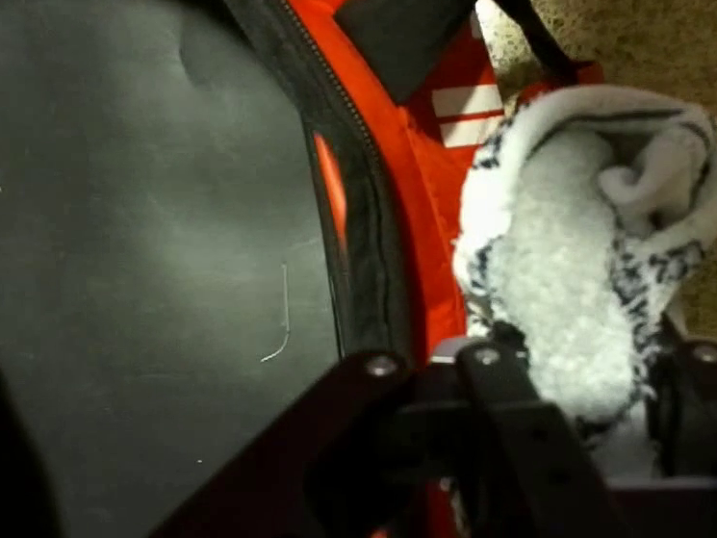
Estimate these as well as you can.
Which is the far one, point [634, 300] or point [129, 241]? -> point [129, 241]
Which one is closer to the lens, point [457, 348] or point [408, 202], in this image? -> point [457, 348]
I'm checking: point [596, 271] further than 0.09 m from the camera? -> yes
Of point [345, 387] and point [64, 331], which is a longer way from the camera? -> point [64, 331]
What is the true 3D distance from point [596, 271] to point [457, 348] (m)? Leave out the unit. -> 0.031
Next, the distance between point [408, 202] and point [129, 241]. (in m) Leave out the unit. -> 0.202
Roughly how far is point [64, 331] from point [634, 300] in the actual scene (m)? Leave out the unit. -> 0.319
